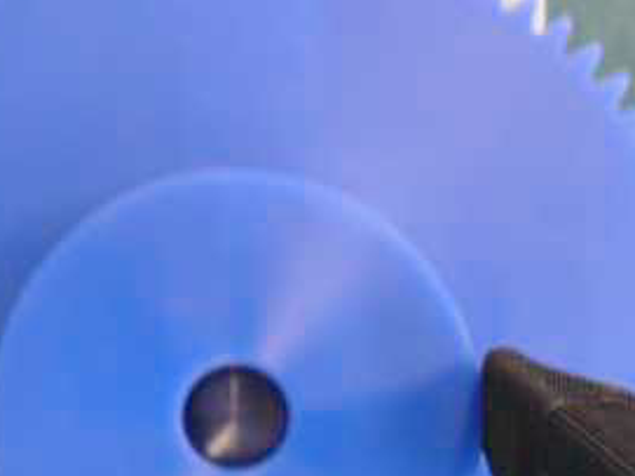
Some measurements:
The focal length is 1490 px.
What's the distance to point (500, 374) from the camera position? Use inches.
The depth is 5.9 in.
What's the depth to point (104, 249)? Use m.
The camera is 0.171 m from point (104, 249).
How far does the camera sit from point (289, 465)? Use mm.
About 168 mm from the camera.
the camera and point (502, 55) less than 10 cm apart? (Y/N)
N
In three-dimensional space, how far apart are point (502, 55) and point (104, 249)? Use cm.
Straight line: 5.4 cm.
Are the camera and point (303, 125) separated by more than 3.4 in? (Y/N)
Y
